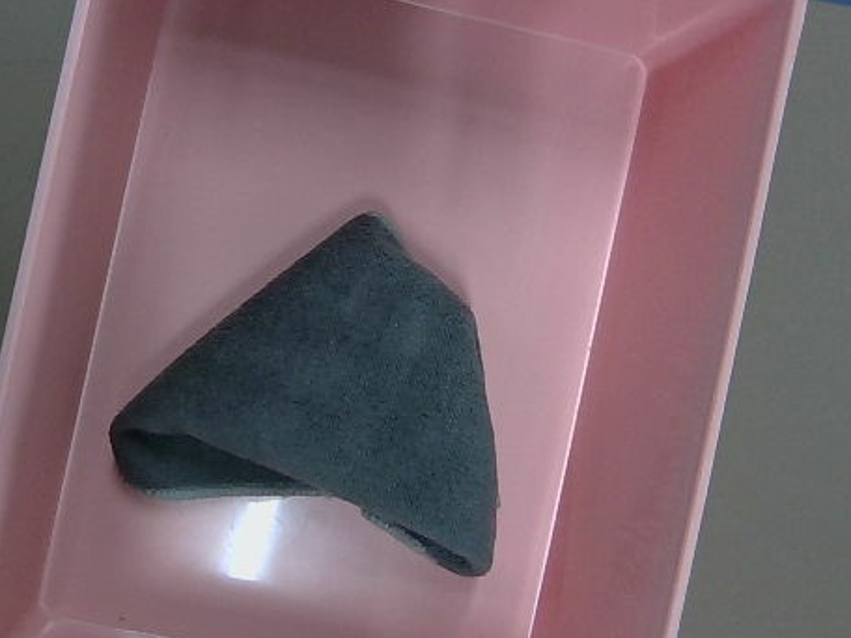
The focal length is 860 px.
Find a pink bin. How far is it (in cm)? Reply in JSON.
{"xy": [34, 465], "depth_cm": 33.5}
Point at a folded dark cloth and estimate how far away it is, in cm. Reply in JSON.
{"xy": [344, 390], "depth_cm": 36.5}
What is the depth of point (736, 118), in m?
0.33
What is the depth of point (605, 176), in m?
0.41
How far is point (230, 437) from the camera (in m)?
0.36
